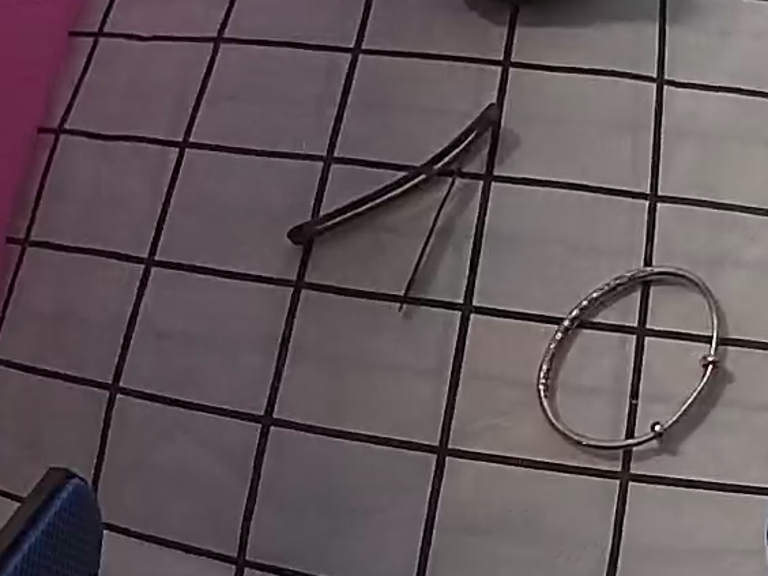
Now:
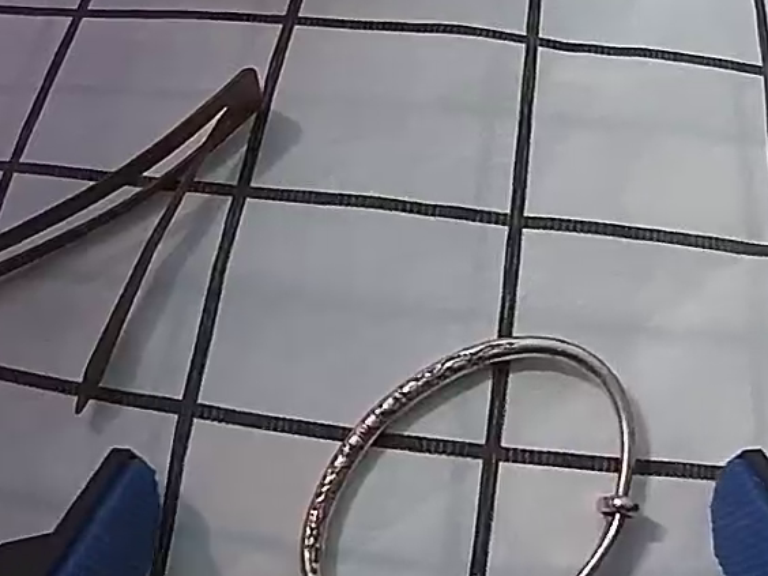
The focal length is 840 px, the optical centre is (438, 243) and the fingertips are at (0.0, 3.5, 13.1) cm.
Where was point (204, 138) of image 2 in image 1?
[466, 145]
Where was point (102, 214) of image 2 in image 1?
[403, 191]
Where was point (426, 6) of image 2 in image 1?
[592, 54]
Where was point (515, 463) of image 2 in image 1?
[654, 337]
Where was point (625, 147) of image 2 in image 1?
[717, 152]
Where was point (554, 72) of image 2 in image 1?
[673, 103]
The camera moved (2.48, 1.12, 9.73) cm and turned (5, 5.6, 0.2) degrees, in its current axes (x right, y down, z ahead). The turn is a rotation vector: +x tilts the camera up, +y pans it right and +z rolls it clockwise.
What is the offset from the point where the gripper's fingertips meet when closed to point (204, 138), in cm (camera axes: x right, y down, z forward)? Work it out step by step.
Match in image 1: (466, 145)
Lens distortion: small
Without the rotation = (466, 145) rotated by (-5, -5.6, -0.2) degrees = (384, 219)
Parallax in x = 384 - 204 = 180 px
Pixels from centre = 384 - 438 = -54 px
Depth = (focal length · move right - pixels from centre · move ahead) / parallax = (840 · 2.48 - (-54) · 9.73) / 180 = (2083.2 - (-525.42)) / 180 = 2608.62 / 180 = 14.5 cm
Right of the camera = (x - centre x) · depth / focal length = (204 - 438) · 14.5 / 840 = -4.0 cm
Down from the camera = (y - centre y) · depth / focal length = (138 - 243) · 14.5 / 840 = -1.8 cm
From the fingertips = (right, down, depth) - fingertips = (-4.0, -1.8, 14.5) - (0.0, 3.5, 13.1) = (-4.0, -5.3, 1.4) cm
Between the fingers? no
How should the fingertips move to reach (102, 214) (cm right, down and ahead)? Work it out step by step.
Match in image 1: (403, 191)
Lens distortion: too large to triangulate
Estimated depth ≈ 13.9 cm
Right of the camera ≈ -5.9 cm
Down from the camera ≈ -0.5 cm
From the fingertips = (right, down, depth) - fingertips = (-5.9, -0.5, 13.9) - (0.0, 3.5, 13.1) = (-5.9, -4.0, 0.8) cm
Between the fingers? no
